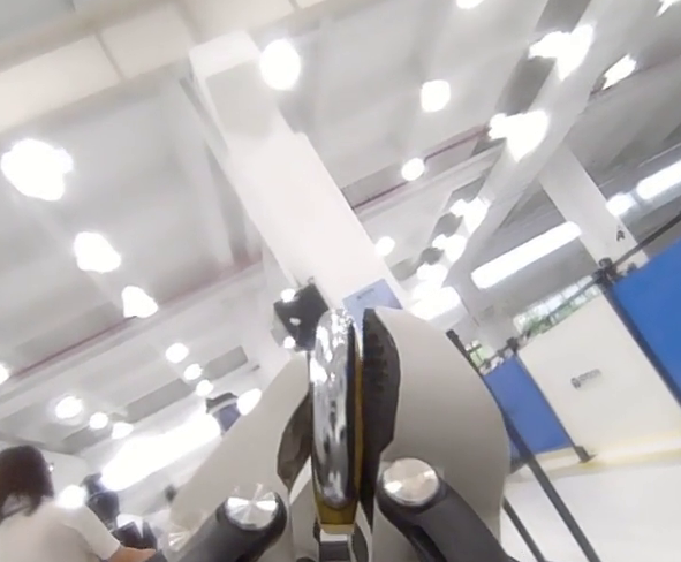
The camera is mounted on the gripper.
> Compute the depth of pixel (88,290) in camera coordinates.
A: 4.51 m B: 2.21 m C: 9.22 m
A: 4.51 m
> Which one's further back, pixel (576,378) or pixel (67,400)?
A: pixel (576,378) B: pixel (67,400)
B: pixel (67,400)
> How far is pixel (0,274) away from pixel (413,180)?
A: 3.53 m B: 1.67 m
A: 3.53 m
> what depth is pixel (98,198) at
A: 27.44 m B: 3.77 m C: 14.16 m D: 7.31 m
B: 3.77 m
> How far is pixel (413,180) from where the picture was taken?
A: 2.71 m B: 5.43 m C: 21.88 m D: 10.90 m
B: 5.43 m
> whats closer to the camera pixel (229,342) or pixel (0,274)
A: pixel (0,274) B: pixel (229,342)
A: pixel (0,274)
